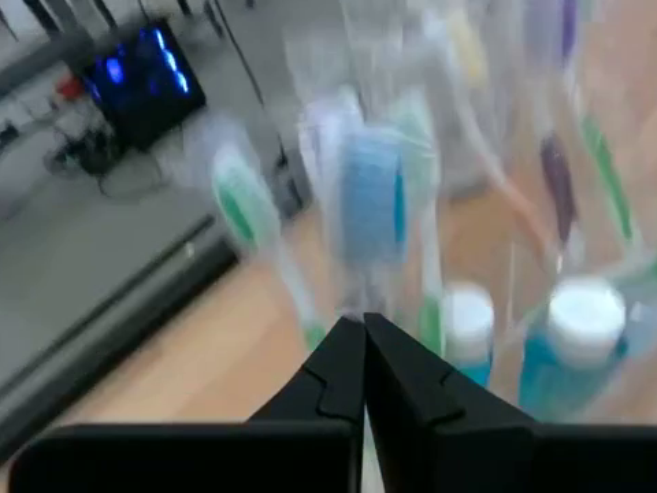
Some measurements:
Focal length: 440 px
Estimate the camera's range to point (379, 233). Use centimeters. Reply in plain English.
The camera sees point (379, 233) at a depth of 13.6 centimeters.

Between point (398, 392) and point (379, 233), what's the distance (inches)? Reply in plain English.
Going straight from point (398, 392) to point (379, 233) covers 2.8 inches.

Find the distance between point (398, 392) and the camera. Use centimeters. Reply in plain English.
The z-distance from the camera to point (398, 392) is 7.2 centimeters.

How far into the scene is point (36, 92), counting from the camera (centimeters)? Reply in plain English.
Looking through the camera, point (36, 92) is about 229.5 centimeters away.

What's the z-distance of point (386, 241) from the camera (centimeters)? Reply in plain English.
Measured from the camera, point (386, 241) is 13.8 centimeters away.

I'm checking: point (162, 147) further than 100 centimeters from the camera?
yes

